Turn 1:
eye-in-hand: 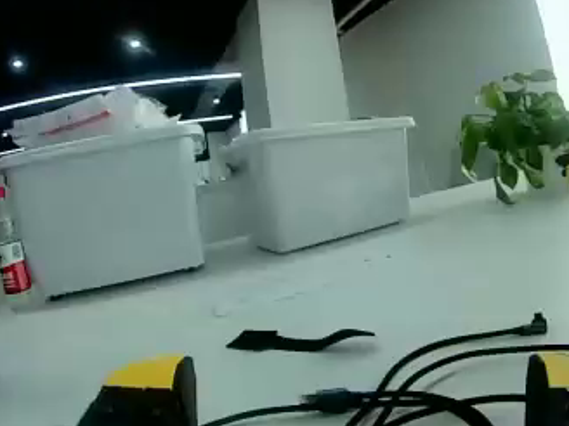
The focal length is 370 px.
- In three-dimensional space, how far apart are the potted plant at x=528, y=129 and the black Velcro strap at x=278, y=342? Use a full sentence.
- The real-world distance between the potted plant at x=528, y=129 and the black Velcro strap at x=278, y=342 is approximately 68.6 centimeters.
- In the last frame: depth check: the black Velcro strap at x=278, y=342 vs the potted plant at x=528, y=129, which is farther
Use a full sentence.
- Of the two, the black Velcro strap at x=278, y=342 and the potted plant at x=528, y=129, the farther is the potted plant.
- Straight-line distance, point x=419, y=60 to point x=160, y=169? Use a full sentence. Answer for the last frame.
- The distance of point x=419, y=60 from point x=160, y=169 is about 306.0 centimeters.
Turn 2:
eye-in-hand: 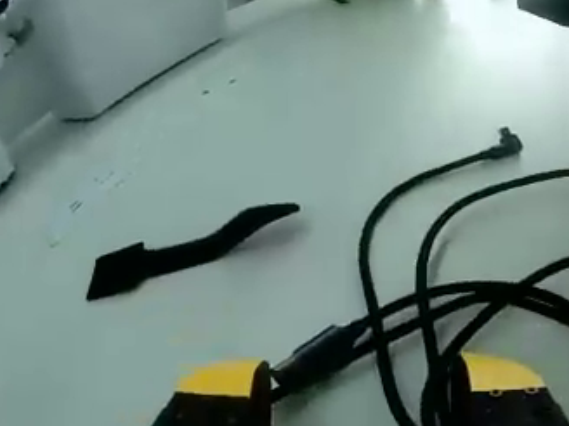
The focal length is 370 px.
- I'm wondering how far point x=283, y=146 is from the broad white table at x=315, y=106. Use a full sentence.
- As the crow flies, the broad white table at x=315, y=106 to point x=283, y=146 is 6.0 centimeters.
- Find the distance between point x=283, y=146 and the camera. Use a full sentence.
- Point x=283, y=146 lies at roughly 25.8 centimeters from the camera.
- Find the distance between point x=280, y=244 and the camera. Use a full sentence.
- The depth of point x=280, y=244 is 18.5 centimeters.
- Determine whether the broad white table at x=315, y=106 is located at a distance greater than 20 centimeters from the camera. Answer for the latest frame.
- yes
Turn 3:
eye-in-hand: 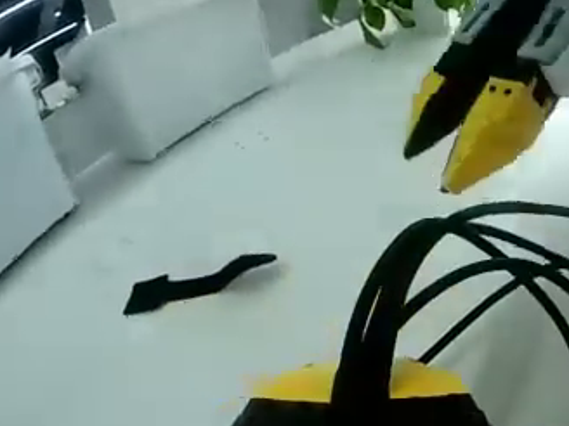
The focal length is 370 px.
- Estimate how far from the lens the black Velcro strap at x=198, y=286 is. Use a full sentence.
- From the lens, the black Velcro strap at x=198, y=286 is about 26.0 centimeters away.
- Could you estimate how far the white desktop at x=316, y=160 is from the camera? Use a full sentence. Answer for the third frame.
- The camera is separated from the white desktop at x=316, y=160 by 36.0 centimeters.
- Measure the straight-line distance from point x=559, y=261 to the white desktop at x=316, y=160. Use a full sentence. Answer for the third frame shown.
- distance from point x=559, y=261 to the white desktop at x=316, y=160 is roughly 25.1 centimeters
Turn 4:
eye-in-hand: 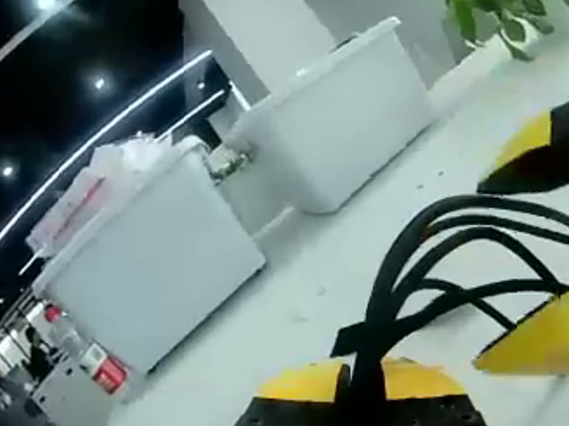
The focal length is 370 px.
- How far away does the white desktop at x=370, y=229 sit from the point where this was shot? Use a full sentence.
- The distance from the camera to the white desktop at x=370, y=229 is 48.2 centimeters.
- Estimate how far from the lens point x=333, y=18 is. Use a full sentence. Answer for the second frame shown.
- Relative to the camera, point x=333, y=18 sits at a depth of 55.5 centimeters.
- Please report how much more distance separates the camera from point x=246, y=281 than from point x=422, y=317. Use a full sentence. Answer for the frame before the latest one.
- The front-to-back separation from point x=422, y=317 back to point x=246, y=281 is 7.9 centimeters.
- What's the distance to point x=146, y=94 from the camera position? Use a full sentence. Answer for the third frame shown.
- In camera coordinates, point x=146, y=94 has a depth of 54.4 centimeters.
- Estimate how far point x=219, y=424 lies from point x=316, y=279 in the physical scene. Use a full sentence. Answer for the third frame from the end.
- A straight line from point x=316, y=279 to point x=219, y=424 would be 9.4 centimeters long.
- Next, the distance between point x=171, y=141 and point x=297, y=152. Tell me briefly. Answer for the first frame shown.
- Straight-line distance, point x=171, y=141 to point x=297, y=152: 23.2 centimeters.
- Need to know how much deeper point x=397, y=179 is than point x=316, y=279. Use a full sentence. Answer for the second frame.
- Seen from the camera, point x=397, y=179 lies further off than point x=316, y=279 by about 3.4 centimeters.
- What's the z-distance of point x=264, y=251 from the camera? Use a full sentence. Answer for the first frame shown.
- The distance between the lens and point x=264, y=251 is 75.4 centimeters.
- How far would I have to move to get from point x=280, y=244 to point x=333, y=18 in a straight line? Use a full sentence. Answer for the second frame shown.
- As the crow flies, point x=280, y=244 to point x=333, y=18 is 51.1 centimeters.
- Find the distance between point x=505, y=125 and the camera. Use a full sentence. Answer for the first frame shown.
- From where the picture was taken, point x=505, y=125 is about 68.1 centimeters away.
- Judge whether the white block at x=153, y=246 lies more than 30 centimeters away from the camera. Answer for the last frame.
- yes
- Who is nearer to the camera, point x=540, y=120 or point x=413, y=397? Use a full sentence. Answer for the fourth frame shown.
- Checking point x=540, y=120 against point x=413, y=397, the one with less depth is point x=413, y=397.
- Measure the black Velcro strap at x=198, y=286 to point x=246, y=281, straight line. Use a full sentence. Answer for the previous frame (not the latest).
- Measured in 3D, the distance from the black Velcro strap at x=198, y=286 to point x=246, y=281 is 4.0 centimeters.
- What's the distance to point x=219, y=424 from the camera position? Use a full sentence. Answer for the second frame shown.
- The distance between the camera and point x=219, y=424 comes out to 7.7 centimeters.
